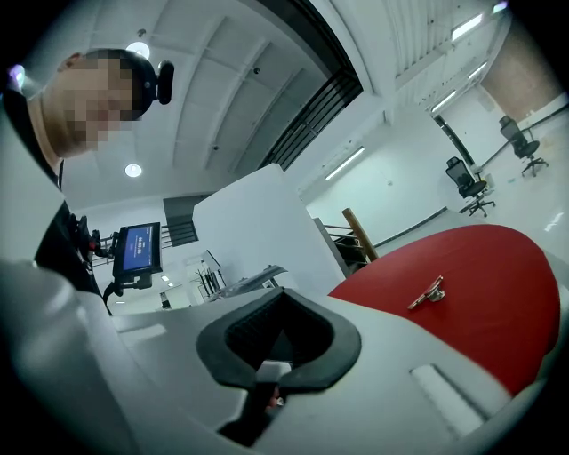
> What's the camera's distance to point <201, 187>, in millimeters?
4902 mm
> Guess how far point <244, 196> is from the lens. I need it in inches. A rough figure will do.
69 in
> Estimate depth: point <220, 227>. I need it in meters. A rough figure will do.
2.28 m
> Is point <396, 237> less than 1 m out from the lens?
no
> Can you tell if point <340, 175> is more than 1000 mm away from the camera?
yes
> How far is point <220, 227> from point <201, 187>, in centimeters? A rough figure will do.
380 cm
